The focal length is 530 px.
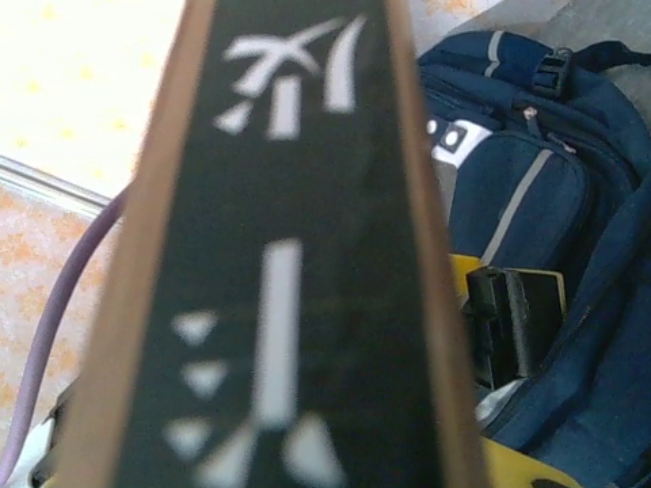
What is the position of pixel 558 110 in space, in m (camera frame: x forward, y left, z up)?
(0.403, -0.177, 0.102)

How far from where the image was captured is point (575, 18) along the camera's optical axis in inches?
19.54

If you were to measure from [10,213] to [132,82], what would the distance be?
0.35m

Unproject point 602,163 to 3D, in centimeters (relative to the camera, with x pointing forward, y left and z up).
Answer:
(34.2, -17.8, 5.2)

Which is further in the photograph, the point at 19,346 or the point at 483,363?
the point at 19,346

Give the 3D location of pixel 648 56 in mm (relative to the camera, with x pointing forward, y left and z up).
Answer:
(399, -245, 143)

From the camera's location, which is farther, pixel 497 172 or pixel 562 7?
pixel 562 7

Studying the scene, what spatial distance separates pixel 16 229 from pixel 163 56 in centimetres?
42.2

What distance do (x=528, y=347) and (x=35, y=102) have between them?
73.0 cm

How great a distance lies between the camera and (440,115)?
532 millimetres

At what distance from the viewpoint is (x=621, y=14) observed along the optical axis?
44.7 cm

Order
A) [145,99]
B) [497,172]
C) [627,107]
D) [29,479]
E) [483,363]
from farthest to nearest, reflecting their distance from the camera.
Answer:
[145,99] → [497,172] → [627,107] → [483,363] → [29,479]

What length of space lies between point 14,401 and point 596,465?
0.77m

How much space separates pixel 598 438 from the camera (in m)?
0.27

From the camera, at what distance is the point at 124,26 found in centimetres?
60.6

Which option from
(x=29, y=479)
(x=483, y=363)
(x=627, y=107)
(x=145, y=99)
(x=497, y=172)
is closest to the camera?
(x=29, y=479)

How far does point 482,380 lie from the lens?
299mm

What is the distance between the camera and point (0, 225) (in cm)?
83.3

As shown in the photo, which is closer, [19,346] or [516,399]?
[516,399]

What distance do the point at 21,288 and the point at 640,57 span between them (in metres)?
0.86

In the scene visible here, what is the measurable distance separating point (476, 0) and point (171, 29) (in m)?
0.34

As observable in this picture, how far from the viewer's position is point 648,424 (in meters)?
0.28

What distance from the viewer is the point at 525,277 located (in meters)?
0.29
